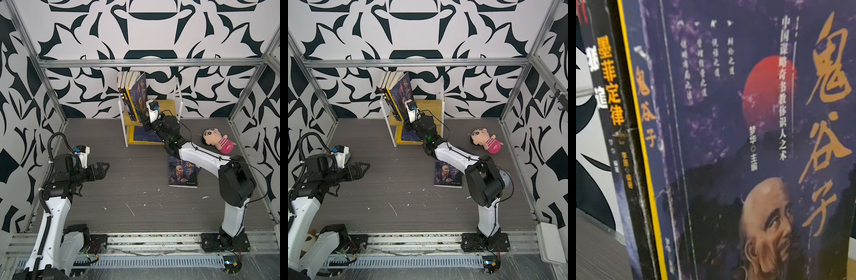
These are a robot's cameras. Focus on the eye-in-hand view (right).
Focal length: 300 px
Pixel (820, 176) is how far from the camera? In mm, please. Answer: 186
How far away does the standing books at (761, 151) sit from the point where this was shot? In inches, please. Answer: 5.9
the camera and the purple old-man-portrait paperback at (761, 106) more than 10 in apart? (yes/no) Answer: No.
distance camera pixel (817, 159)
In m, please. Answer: 0.180
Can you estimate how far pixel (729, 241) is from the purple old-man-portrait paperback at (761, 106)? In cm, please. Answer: 6.3
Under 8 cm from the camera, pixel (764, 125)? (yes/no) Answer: No.
